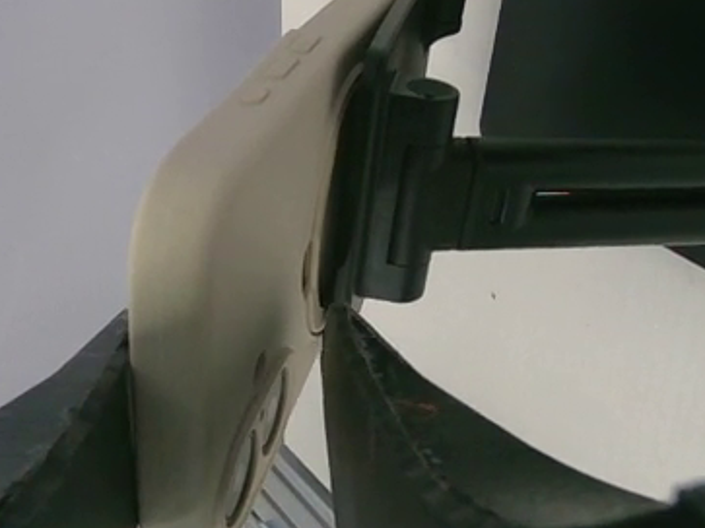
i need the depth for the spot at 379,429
~9.3 cm.
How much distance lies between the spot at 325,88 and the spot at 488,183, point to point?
~4.5 cm.
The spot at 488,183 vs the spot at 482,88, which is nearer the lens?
The spot at 488,183.
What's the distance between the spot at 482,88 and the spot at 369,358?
~19.0 cm.
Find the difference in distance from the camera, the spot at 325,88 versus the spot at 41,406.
~4.4 cm.
